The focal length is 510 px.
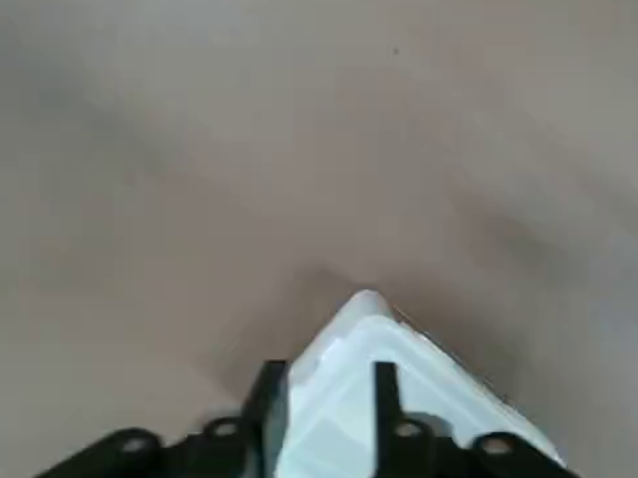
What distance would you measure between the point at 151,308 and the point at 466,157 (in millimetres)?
332

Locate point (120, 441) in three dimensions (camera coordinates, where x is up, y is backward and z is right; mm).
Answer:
(-41, -107, -39)

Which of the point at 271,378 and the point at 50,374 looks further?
the point at 50,374

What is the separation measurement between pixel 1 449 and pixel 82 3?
0.434 m

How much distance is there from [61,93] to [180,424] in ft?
1.091

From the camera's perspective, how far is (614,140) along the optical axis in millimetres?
463

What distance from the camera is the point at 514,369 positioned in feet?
1.669

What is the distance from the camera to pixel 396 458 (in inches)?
3.85

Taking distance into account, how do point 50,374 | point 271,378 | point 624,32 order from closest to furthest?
point 271,378
point 624,32
point 50,374

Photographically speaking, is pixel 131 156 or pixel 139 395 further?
pixel 139 395

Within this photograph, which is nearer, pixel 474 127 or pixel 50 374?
pixel 474 127

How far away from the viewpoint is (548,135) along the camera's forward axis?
0.464 metres

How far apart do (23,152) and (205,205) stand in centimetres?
16.8

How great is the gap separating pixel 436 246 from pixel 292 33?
0.776 ft

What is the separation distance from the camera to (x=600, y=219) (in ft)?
1.569

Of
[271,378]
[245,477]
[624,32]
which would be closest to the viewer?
[245,477]

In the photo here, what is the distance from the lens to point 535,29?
44.7 cm

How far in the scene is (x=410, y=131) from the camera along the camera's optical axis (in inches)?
18.39

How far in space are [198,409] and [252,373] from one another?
0.067 m

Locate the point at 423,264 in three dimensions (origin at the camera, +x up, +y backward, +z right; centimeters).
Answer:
(-2.5, -49.0, 10.1)

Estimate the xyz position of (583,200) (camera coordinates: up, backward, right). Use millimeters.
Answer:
(38, -475, 256)

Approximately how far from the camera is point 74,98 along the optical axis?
1.536 ft

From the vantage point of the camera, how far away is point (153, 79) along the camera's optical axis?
0.464 metres
